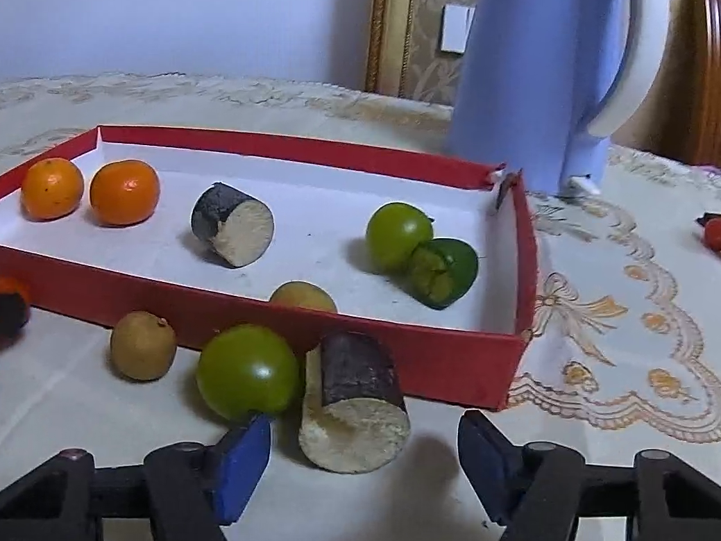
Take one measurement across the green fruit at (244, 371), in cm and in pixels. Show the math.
Physical size ≈ 3.6 cm
Edges: (197, 380), (298, 362)
Apparent size = √((298 - 197)² + (380 - 362)²) = 103 px
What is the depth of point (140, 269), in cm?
25.4
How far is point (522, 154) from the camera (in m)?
0.399
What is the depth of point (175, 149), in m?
0.363
